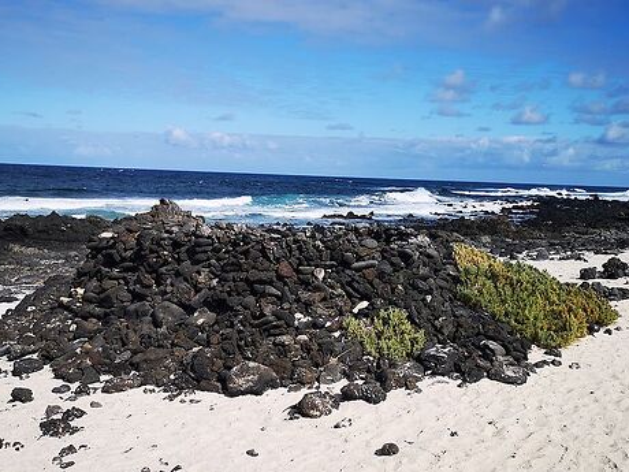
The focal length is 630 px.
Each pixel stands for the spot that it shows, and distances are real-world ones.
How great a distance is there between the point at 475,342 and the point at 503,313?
1.33 metres

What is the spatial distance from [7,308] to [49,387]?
513cm

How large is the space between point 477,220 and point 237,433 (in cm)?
2884

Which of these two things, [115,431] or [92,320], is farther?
[92,320]

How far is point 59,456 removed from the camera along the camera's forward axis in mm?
6694

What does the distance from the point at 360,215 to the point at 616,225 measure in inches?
604

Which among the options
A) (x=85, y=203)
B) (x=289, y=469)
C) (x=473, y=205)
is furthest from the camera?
(x=473, y=205)

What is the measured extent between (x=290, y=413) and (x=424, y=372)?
229cm

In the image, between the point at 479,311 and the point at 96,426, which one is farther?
the point at 479,311

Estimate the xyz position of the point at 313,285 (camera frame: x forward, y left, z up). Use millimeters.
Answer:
(10533, 7, -820)

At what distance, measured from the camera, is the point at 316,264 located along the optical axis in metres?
11.0

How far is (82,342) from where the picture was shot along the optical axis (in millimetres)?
9994

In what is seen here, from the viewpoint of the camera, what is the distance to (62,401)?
8179mm

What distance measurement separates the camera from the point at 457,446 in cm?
670

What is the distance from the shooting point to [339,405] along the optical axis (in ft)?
25.8

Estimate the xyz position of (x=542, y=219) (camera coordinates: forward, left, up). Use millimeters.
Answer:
(38759, -14164, 1018)

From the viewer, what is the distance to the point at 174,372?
8.93m

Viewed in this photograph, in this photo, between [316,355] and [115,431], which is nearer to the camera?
[115,431]

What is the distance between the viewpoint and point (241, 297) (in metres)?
10.2

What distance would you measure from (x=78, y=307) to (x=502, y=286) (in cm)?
753

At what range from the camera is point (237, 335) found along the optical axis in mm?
9477

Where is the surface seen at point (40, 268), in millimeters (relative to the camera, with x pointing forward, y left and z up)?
(19007, 8078, -970)

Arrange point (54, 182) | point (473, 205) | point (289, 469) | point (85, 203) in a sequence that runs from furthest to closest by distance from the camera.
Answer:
point (54, 182), point (473, 205), point (85, 203), point (289, 469)
